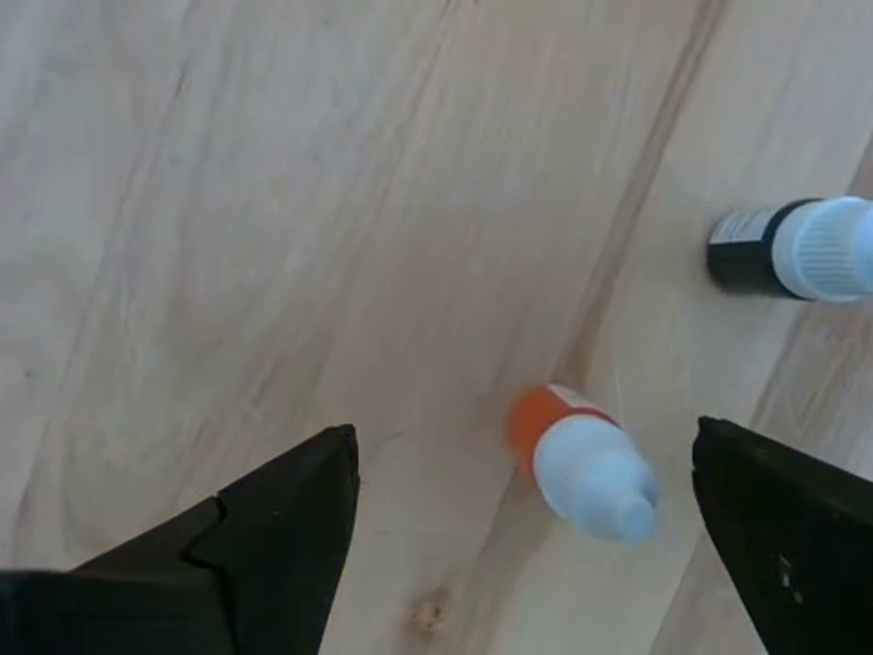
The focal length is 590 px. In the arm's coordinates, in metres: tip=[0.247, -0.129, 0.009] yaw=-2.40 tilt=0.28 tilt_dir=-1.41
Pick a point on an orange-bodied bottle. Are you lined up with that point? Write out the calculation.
Orange-bodied bottle: at (581, 463)
Where the gripper would land: (510, 424)
Error right in the image ≈ 0.008 m
Error up in the image ≈ -0.002 m
Image right, in the arm's axes = (cos(yaw), sin(yaw)) = (cos(-2.40), sin(-2.40)) = (-0.737, -0.675)
Image up, in the arm's axes = (-sin(yaw), cos(yaw)) = (0.675, -0.737)
Move = error right × image right + error up × image up = 0.008 × (-0.737, -0.675) + (-0.002) × (0.675, -0.737) = (-0.007, -0.004) m
Goal = tip + move = (0.247, -0.129) + (-0.007, -0.004) = (0.240, -0.133) m
Length of the move = √((-0.007)² + (-0.004)²) = 0.008 m
Lined up (within 0.02 m)? 0.008 < 0.02, so yes
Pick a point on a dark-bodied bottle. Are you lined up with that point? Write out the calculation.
Dark-bodied bottle: at (826, 246)
Where the gripper would land: (510, 424)
Error right in the image ≈ 0.049 m
Error up in the image ≈ 0.035 m
Image right, in the arm's axes = (cos(yaw), sin(yaw)) = (cos(-2.40), sin(-2.40)) = (-0.737, -0.675)
Image up, in the arm's axes = (-sin(yaw), cos(yaw)) = (0.675, -0.737)
Move = error right × image right + error up × image up = 0.049 × (-0.737, -0.675) + 0.035 × (0.675, -0.737) = (-0.012, -0.059) m
Goal = tip + move = (0.247, -0.129) + (-0.012, -0.059) = (0.235, -0.188) m
Length of the move = √((-0.012)² + (-0.059)²) = 0.060 m
Lined up (within 0.02 m)? 0.060 ≥ 0.02, so no
